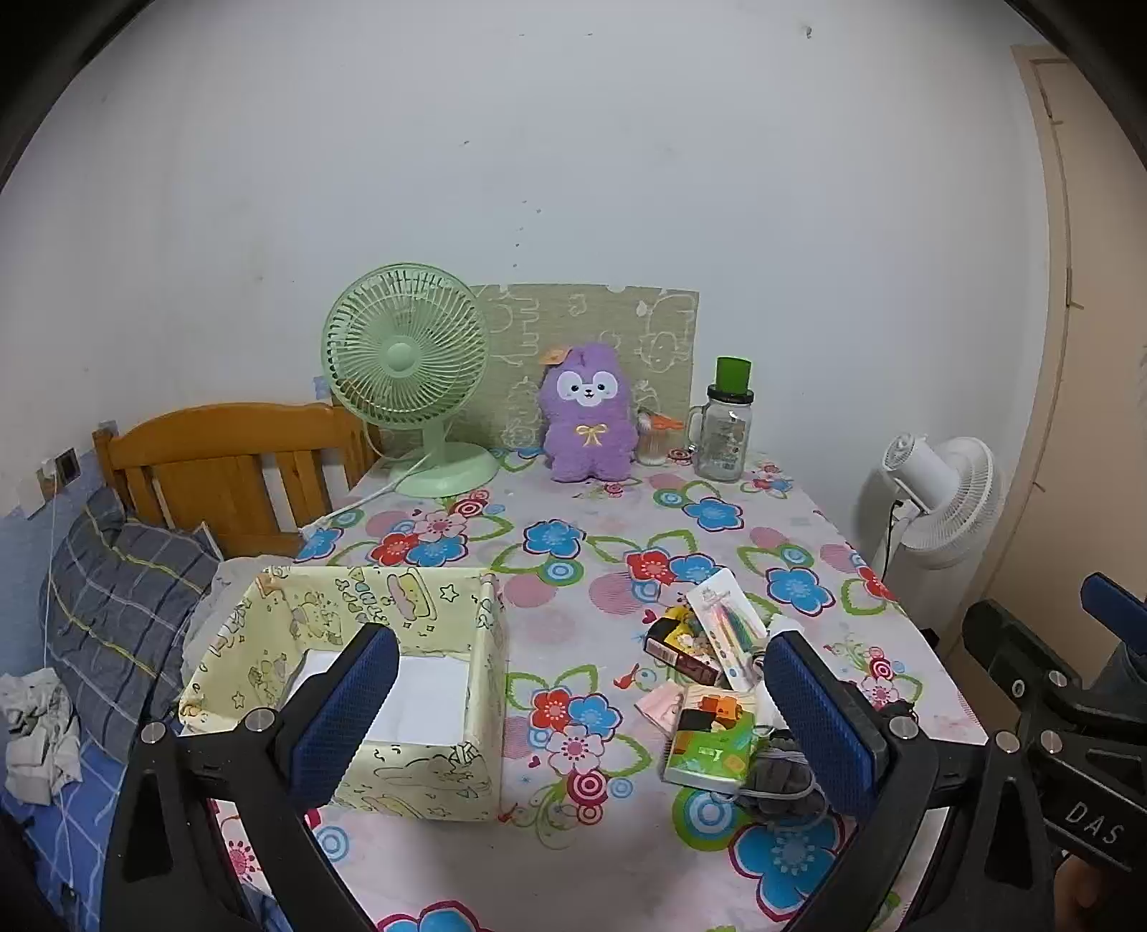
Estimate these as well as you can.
The purple plush toy seen at (591, 435) width in inches?
Answer: 5 in or so.
which is nearer, the green fan seen at (403, 335) or the purple plush toy seen at (591, 435)
Answer: That would be the green fan.
From where this photo was taken, how far away is the green lid seen at (730, 370) in inches?
Answer: Approximately 23 in.
